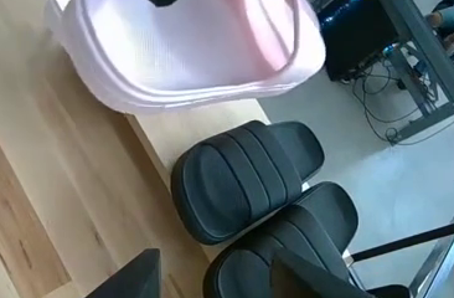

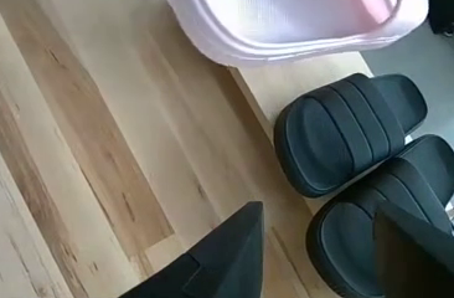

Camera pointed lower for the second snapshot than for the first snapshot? Yes.
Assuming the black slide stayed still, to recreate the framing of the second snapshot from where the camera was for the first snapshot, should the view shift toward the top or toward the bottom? Toward the bottom.
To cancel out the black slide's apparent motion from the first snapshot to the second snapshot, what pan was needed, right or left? Right.
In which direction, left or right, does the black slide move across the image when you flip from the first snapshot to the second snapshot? Right.
